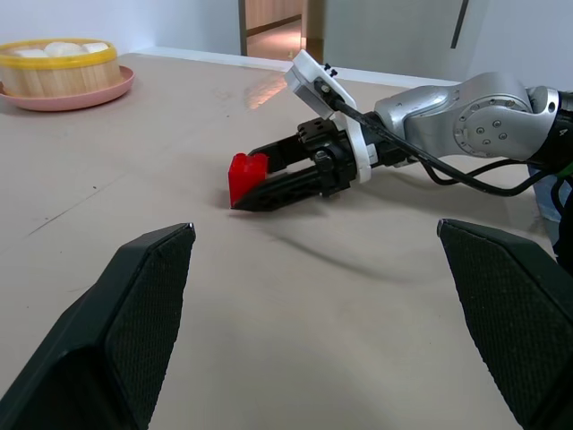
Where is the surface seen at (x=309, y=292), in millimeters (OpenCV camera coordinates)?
(15, 50, 231)

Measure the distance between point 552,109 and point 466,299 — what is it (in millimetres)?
237

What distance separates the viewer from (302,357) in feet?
0.63

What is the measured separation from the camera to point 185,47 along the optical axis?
92.8 centimetres

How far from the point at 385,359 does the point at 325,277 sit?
67mm

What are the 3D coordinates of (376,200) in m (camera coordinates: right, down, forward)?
(0.081, -0.013, 0.318)

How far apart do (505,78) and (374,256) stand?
0.17m

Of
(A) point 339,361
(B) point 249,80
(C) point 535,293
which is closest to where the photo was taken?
(C) point 535,293

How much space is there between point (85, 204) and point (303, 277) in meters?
0.20

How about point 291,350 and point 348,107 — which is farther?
point 348,107

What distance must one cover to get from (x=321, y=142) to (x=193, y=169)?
0.475 ft

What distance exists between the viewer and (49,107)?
18.49 inches

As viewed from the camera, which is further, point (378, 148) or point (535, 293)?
point (378, 148)

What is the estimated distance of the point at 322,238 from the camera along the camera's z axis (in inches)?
10.80

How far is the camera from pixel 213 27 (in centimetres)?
100.8

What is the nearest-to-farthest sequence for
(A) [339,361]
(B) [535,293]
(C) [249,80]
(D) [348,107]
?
(B) [535,293] → (A) [339,361] → (D) [348,107] → (C) [249,80]

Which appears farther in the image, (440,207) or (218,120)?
(218,120)

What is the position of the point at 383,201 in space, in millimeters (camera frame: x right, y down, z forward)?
(87, -12, 317)

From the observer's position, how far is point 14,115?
0.50 metres

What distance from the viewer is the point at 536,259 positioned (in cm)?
7.0

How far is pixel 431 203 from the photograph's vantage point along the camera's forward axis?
0.31 meters

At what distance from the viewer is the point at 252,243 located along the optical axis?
0.27m

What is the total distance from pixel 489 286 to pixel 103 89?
0.55 metres
